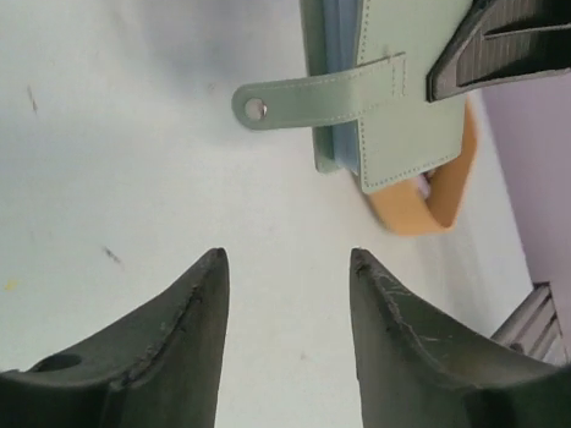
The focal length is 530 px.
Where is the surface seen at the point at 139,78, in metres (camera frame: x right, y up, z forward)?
(-0.070, 0.066, 0.254)

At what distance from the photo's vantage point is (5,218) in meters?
0.19

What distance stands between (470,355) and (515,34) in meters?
0.21

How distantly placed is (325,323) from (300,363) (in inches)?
1.43

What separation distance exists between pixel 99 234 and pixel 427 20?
0.17 metres

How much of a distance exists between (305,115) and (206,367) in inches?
4.84

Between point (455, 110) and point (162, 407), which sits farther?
point (455, 110)

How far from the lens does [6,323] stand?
186mm

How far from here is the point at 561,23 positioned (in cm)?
24.7

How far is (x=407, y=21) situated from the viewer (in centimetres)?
22.0

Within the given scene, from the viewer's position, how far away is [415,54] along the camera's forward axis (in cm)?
22.9

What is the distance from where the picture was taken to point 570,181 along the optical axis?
0.71m

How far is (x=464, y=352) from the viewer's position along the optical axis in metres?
0.08

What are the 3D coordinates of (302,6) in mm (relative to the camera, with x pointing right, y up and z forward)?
(8, 92, 229)

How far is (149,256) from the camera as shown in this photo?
239 millimetres

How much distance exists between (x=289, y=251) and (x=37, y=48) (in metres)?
0.17

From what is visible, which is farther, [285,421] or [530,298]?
[530,298]

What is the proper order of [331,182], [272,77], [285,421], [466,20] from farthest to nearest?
[331,182], [272,77], [285,421], [466,20]

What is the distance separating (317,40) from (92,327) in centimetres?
15.4

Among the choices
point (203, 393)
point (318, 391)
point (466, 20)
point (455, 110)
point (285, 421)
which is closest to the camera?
point (203, 393)

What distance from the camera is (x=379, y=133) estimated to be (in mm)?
237

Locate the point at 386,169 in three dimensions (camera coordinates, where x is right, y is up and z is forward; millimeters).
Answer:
(49, 21, 250)

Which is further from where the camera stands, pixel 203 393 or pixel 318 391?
pixel 318 391
